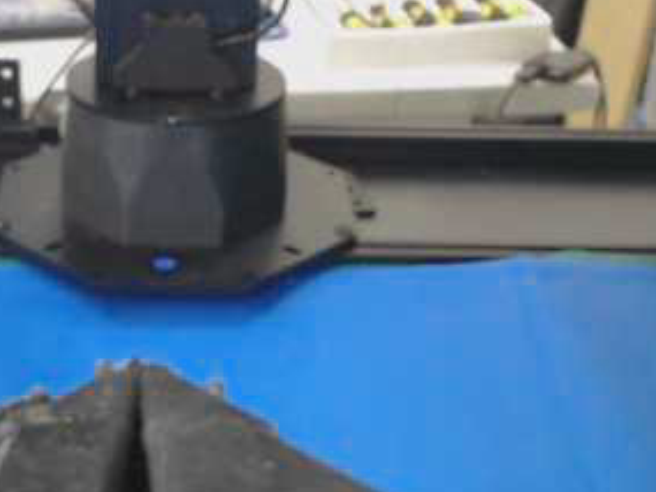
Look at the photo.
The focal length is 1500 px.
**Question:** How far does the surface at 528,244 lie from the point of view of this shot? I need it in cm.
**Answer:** 87.2 centimetres

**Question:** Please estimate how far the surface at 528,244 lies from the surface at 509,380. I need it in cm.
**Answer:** 15.4 centimetres

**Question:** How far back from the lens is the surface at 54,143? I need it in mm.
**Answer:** 947 millimetres

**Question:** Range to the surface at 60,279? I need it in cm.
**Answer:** 79.4 centimetres

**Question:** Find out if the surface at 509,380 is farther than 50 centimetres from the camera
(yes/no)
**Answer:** yes

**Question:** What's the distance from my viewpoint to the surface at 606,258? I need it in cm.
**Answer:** 85.7 centimetres

